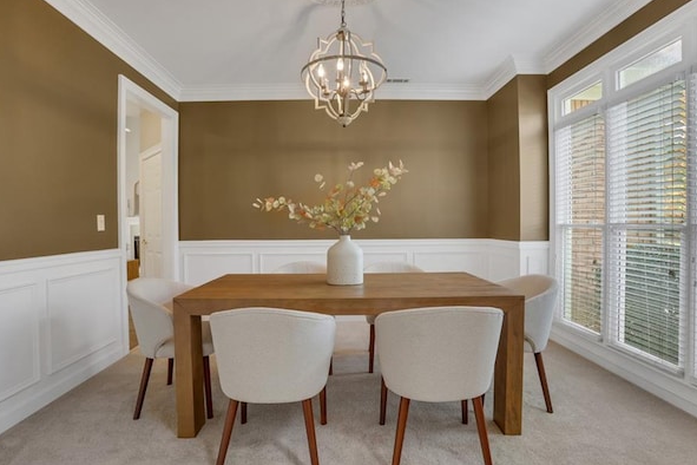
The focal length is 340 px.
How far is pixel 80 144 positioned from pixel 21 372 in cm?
155

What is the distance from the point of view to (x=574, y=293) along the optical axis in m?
3.18

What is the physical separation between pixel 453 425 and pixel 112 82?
3587 millimetres

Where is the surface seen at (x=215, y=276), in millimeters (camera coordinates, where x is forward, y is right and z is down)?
(4074, -1580, 523)

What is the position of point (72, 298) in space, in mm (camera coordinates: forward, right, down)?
(2403, -1937, 459)

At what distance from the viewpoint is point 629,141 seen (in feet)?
8.35

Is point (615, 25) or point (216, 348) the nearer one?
point (216, 348)

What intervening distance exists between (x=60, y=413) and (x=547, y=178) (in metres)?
4.28

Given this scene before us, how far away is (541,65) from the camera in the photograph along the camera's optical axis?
3368 millimetres

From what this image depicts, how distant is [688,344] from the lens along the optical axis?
6.97 ft

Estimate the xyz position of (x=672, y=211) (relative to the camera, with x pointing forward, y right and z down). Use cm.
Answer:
(223, 207, -13)

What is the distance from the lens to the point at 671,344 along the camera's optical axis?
2.25 meters

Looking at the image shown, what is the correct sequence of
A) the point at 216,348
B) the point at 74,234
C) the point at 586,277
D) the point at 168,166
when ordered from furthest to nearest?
the point at 168,166 > the point at 586,277 > the point at 74,234 > the point at 216,348

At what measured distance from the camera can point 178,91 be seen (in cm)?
392

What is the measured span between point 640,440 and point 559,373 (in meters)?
0.81

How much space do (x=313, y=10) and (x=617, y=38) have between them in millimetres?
2294

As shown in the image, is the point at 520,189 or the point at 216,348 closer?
the point at 216,348

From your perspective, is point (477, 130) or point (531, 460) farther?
point (477, 130)

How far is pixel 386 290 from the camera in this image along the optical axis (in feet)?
6.42

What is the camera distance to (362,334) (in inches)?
141

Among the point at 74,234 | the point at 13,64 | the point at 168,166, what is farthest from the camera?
the point at 168,166

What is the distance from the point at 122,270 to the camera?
2922 mm

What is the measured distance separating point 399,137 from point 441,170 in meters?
0.64
